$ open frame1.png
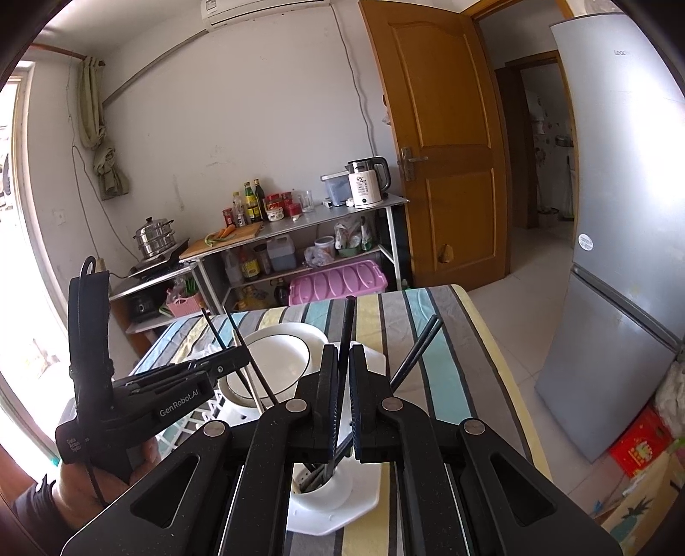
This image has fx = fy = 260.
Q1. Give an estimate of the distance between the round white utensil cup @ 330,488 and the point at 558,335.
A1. roughly 95.8 cm

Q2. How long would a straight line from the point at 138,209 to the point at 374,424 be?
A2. About 202.5 cm.

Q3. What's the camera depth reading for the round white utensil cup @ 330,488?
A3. 17.6 cm, roughly.

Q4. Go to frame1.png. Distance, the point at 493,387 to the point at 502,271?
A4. It comes to 173.1 cm.

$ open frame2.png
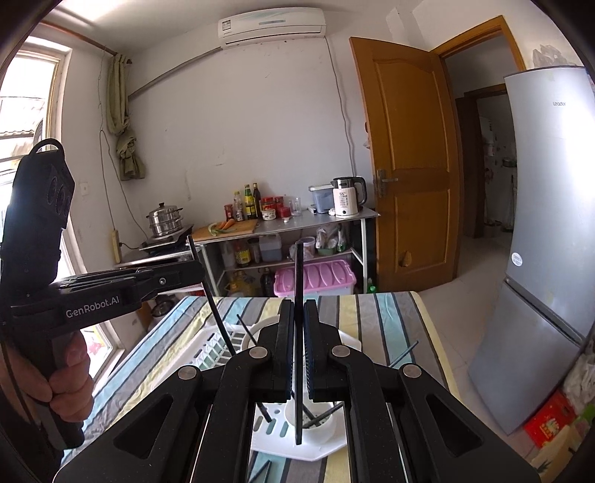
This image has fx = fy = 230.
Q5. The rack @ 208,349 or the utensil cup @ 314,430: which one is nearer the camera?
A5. It's the utensil cup.

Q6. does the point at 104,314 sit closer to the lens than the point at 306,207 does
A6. Yes.

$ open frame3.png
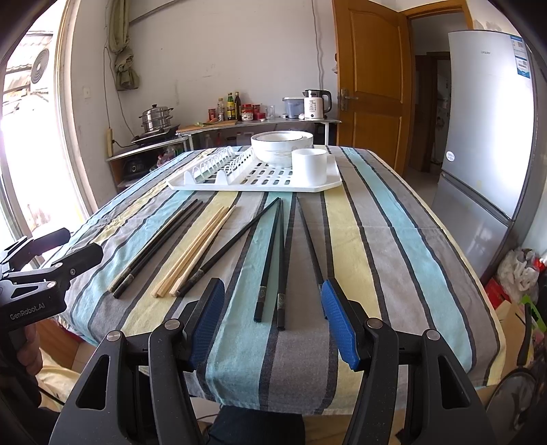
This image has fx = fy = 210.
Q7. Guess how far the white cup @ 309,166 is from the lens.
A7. Close to 36.4 cm.

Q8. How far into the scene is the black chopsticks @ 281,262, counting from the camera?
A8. 24.0 cm, roughly.

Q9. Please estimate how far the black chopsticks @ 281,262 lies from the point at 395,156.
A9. Estimated: 196.9 cm.

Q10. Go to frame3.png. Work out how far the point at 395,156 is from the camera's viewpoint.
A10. Estimated at 165.8 cm.

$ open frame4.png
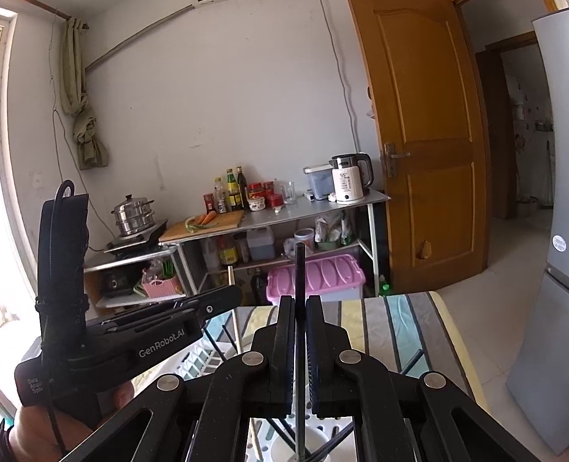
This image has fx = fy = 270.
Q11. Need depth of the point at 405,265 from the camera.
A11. Depth: 153.0 cm.

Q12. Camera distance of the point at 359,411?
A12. Maybe 6.3 cm.

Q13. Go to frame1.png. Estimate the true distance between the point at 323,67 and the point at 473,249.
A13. Roughly 153.6 cm in a straight line.

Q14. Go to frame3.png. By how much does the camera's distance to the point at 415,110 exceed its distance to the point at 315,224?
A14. 178.9 cm, approximately.

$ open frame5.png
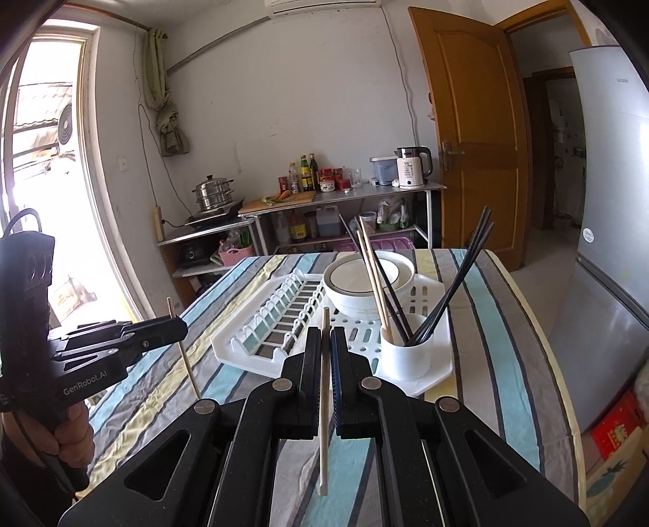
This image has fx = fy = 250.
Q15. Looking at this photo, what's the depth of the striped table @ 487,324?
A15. Estimated at 34.5 cm.

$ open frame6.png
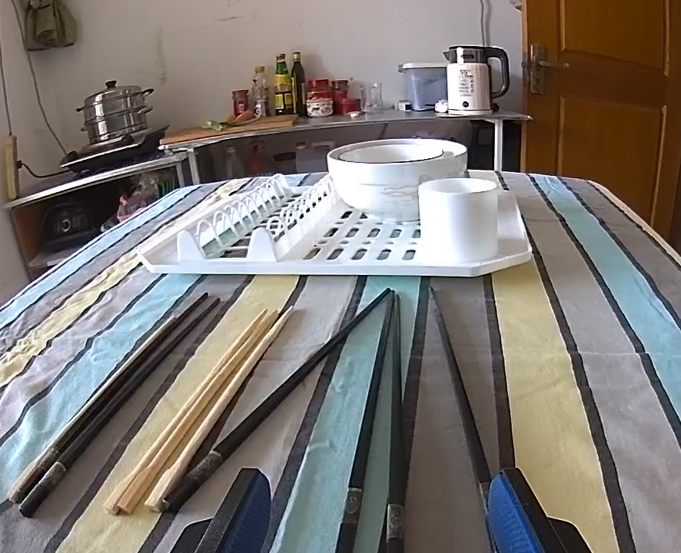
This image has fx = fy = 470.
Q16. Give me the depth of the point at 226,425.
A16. Depth: 24.7 cm.

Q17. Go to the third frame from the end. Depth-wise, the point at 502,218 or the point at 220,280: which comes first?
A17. That's the point at 220,280.

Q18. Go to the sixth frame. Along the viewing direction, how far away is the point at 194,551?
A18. Somewhere near 7.6 cm.

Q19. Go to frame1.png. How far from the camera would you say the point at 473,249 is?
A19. Approximately 155.6 cm.

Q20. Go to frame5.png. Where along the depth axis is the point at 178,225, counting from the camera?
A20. Close to 165.1 cm.

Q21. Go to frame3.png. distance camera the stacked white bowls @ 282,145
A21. 43.6 cm, roughly.

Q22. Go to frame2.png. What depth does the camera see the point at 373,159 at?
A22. I'd say 131.0 cm.

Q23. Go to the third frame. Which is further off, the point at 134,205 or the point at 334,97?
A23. The point at 334,97, it's more distant.

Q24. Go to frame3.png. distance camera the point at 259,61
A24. The camera is 139.7 cm from the point at 259,61.

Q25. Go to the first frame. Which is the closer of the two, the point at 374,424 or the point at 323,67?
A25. Pretty sure it's the point at 374,424.

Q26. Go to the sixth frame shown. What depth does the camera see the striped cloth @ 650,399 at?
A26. It's roughly 22.9 cm from the lens.

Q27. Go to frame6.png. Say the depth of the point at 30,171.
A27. 155.0 cm or so.

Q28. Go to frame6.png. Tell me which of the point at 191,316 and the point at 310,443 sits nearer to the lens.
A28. The point at 310,443 is closest.

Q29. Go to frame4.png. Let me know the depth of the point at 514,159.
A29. Roughly 216.3 cm from the viewpoint.

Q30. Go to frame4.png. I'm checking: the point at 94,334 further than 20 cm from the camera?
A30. No.

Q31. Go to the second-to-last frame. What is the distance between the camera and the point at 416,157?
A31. The point at 416,157 sits about 119.3 cm away.

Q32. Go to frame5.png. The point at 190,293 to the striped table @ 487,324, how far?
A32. 187.4 cm or so.

